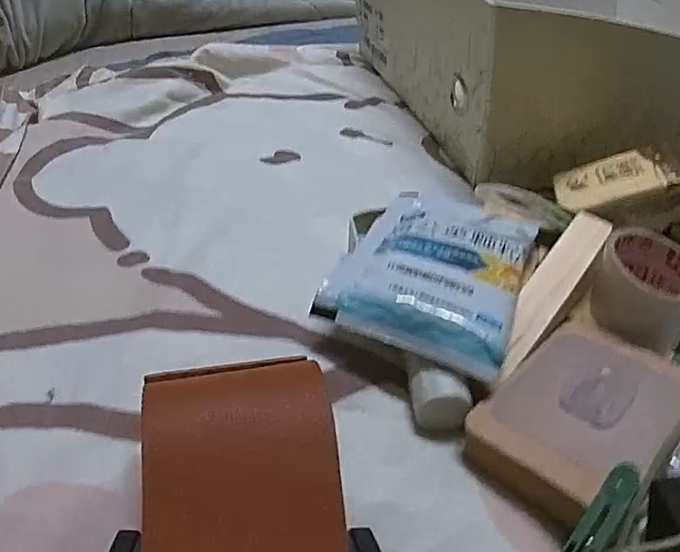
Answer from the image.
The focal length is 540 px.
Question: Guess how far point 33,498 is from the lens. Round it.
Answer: 13 cm

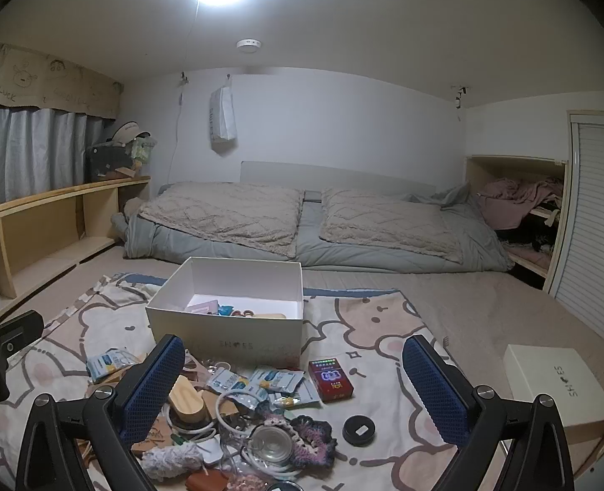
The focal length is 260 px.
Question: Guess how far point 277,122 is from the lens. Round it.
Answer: 128 cm

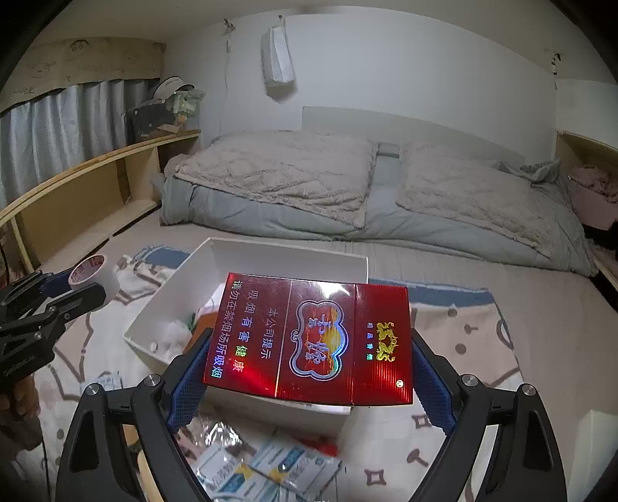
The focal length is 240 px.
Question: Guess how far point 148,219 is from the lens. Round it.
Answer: 80 cm

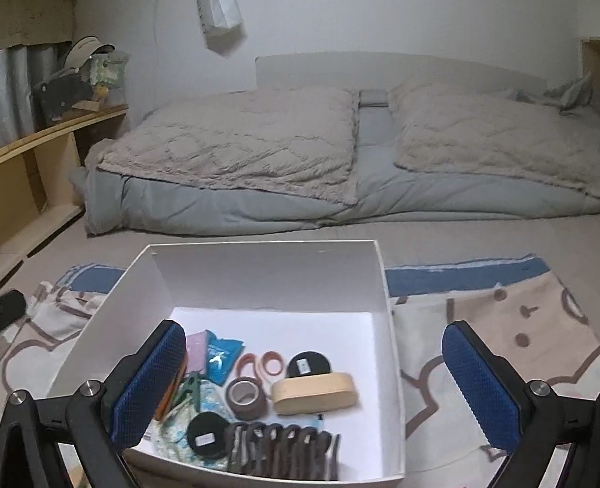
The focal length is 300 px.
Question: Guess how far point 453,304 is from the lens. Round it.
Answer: 37 cm

